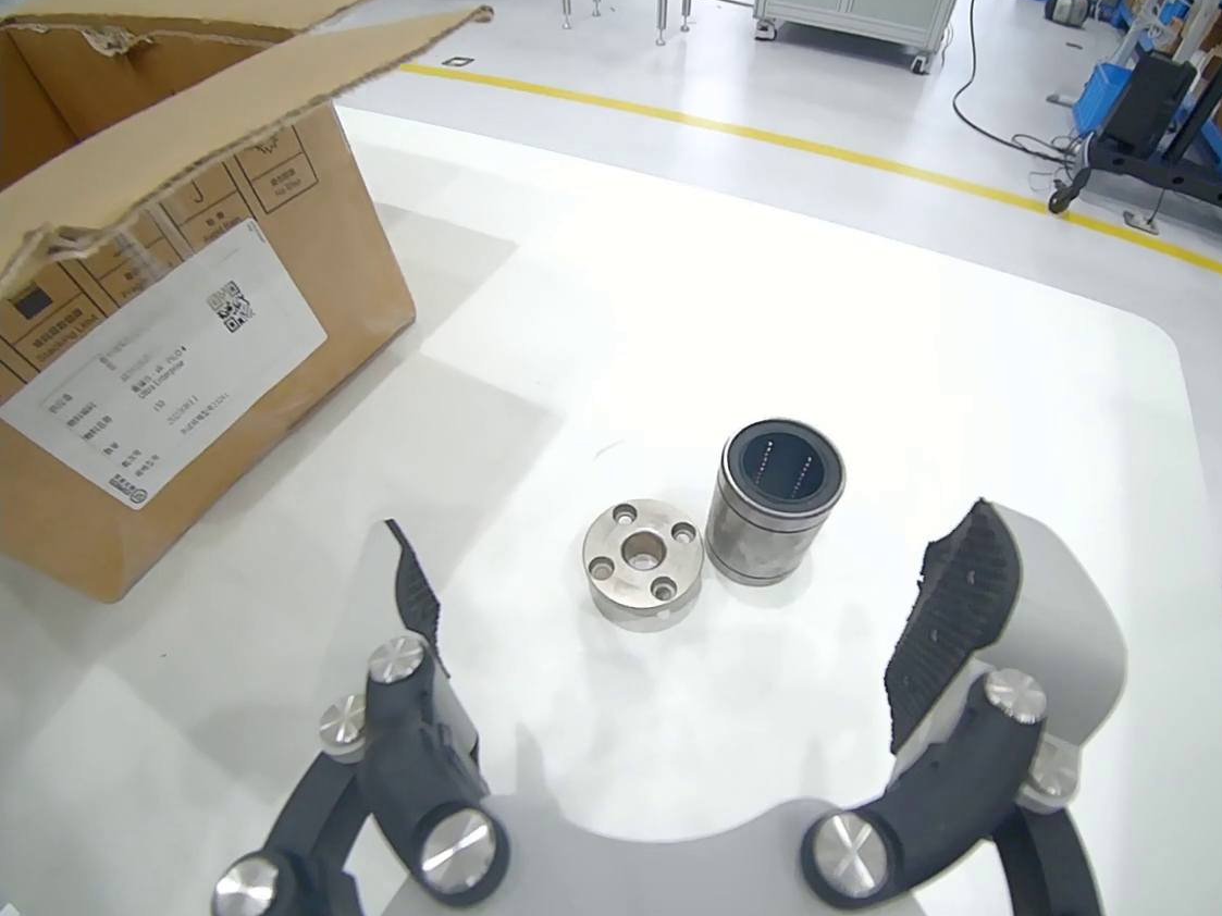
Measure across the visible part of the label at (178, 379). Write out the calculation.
Real size ≈ 7.0 cm
Endpoints: (119, 310), (223, 431)
Size in the image = √((223 - 119)² + (431 - 310)²) = 160 px
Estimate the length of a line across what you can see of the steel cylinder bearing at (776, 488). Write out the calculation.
Real size ≈ 8.0 cm
Endpoints: (745, 583), (799, 422)
Size in the image = √((799 - 745)² + (583 - 422)²) = 170 px
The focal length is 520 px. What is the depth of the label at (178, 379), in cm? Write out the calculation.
Depth = focal length × real size / size in the image = 520 × 7.0 / 160 = 22.8 cm
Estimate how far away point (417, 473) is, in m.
0.287
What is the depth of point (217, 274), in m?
0.227
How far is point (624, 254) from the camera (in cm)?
39.7
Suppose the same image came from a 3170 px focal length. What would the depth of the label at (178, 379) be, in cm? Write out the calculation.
Depth = focal length × real size / size in the image = 3170 × 7.0 / 160 = 138.7 cm
